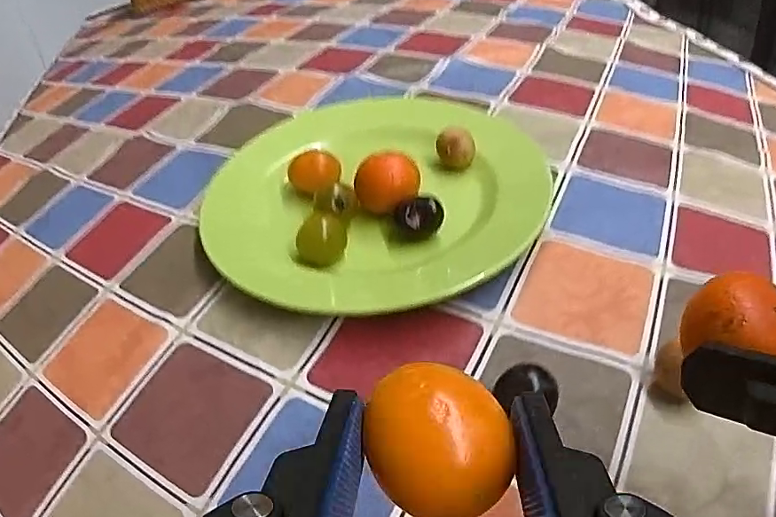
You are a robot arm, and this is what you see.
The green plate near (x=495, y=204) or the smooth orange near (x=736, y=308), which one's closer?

the smooth orange

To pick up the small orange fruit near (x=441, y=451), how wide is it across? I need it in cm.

3.0 cm

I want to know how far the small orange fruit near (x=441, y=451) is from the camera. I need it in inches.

3.9 in

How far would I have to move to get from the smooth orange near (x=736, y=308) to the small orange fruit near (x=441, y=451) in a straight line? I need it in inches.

3.5 in

